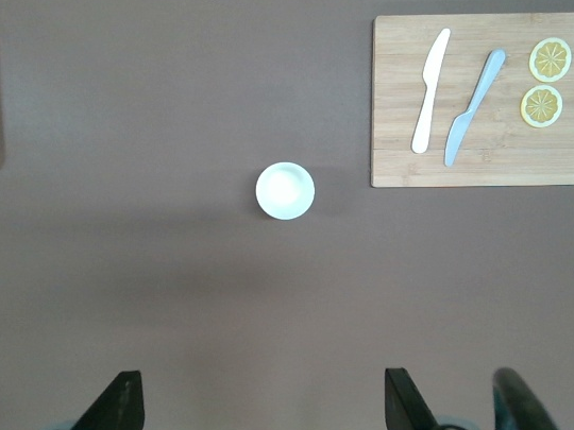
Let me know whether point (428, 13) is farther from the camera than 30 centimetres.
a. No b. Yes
b
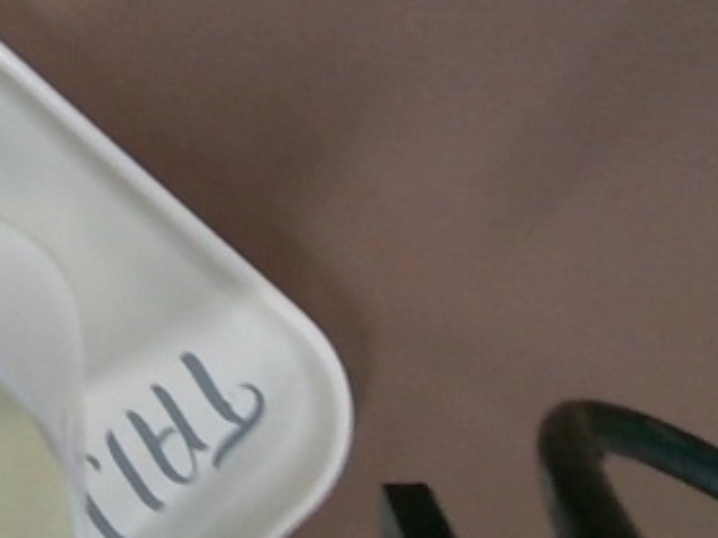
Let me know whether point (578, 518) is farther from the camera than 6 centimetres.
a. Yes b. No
a
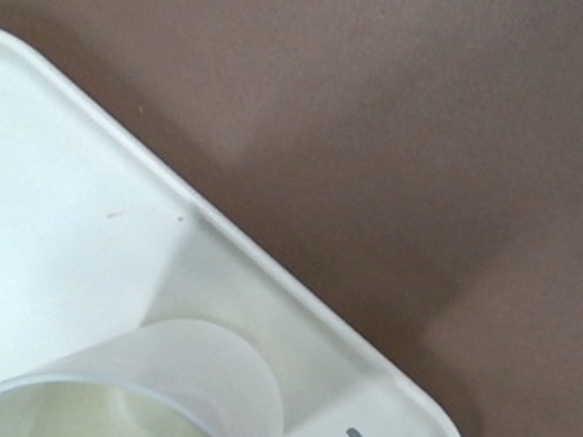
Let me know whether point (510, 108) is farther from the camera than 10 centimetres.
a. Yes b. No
a
